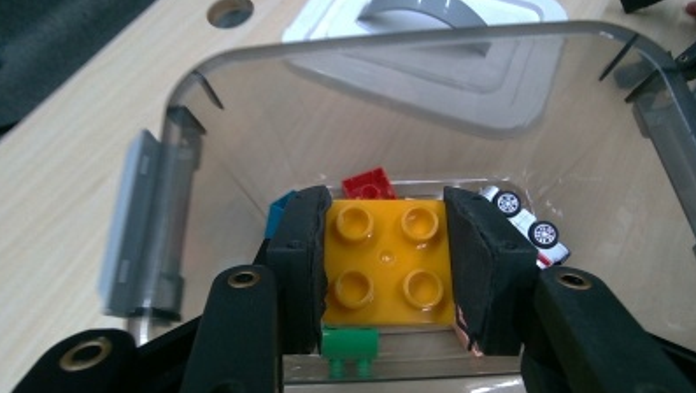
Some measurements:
How far are pixel [191, 64] and pixel [62, 34] from each other in mm? -> 1356 millimetres
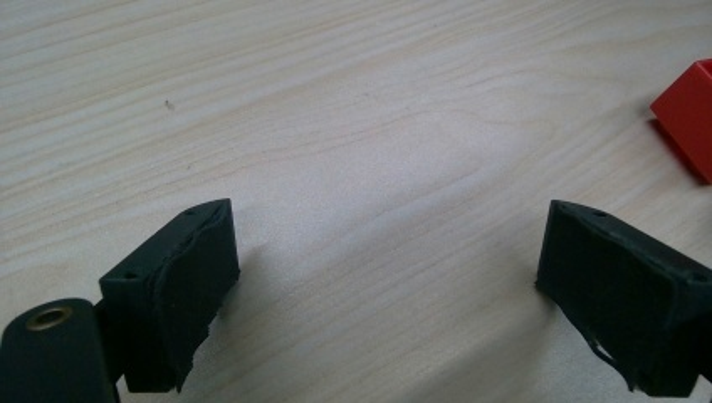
How far are pixel [680, 210] and pixel [397, 212] from each other in mm? -> 85 millimetres
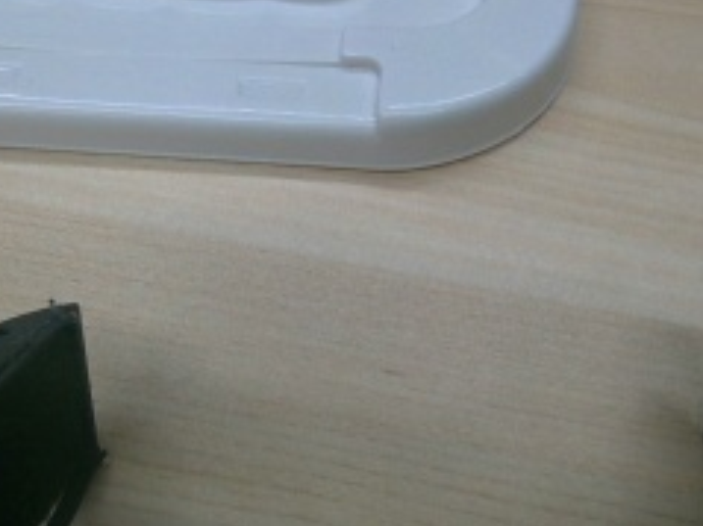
How far are pixel [195, 121] and pixel [157, 186] from each other in mm? -> 14 millimetres
